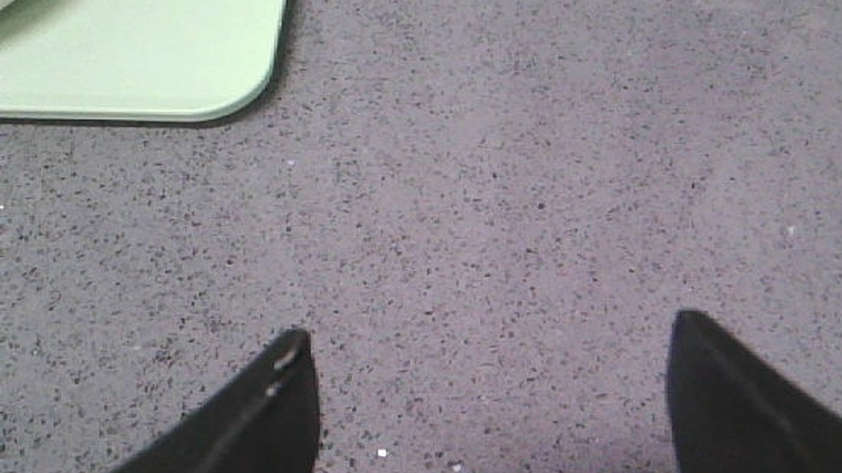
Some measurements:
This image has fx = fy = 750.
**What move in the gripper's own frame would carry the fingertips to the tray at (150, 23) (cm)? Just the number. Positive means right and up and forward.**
-18, 0, 30

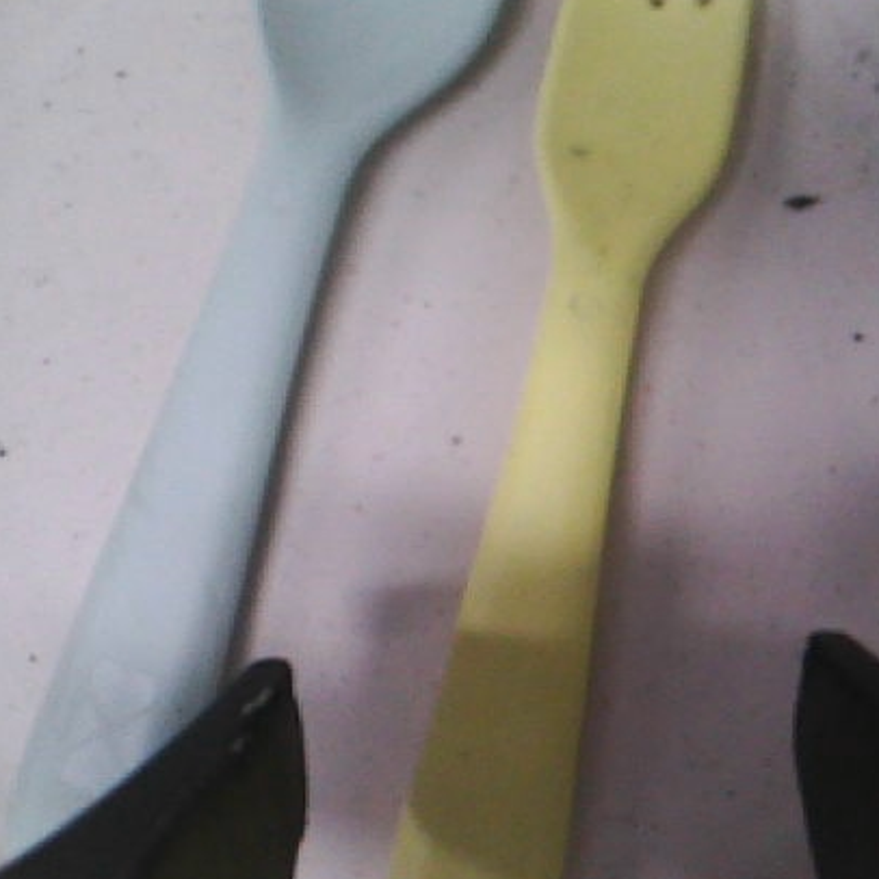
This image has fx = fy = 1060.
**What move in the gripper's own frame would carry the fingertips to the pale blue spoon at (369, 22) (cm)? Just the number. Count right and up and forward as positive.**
-3, 7, 5

